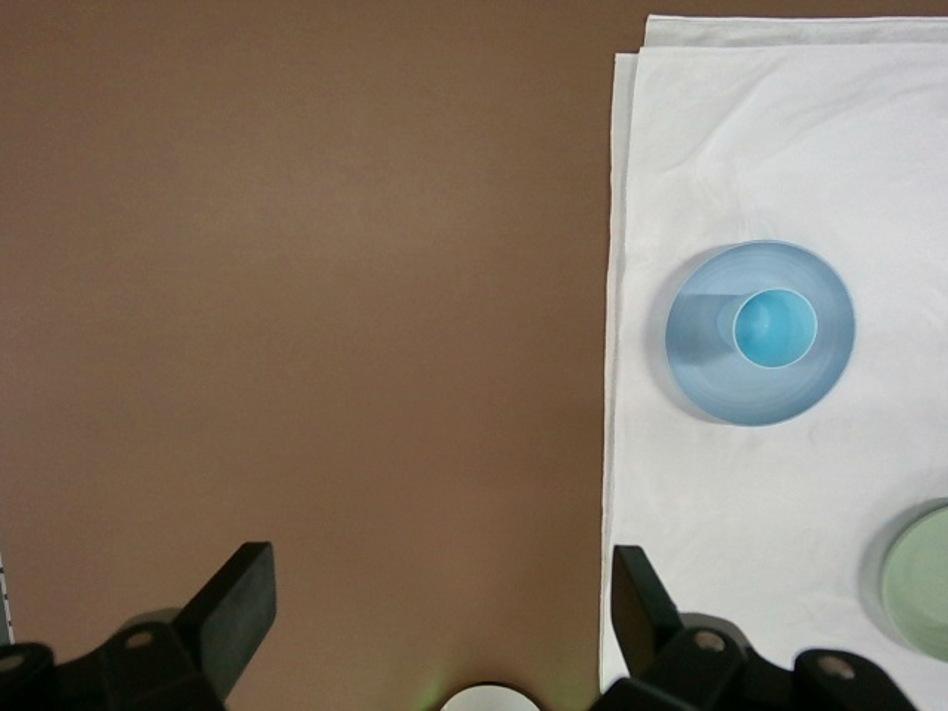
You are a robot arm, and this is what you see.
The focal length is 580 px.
If this photo were printed as a transparency, would the cup appear on the left or right when viewed face-down? Answer: left
After mirroring the image top-to-bottom, is the blue plate at (738, 391) on the right or left side? Answer: right
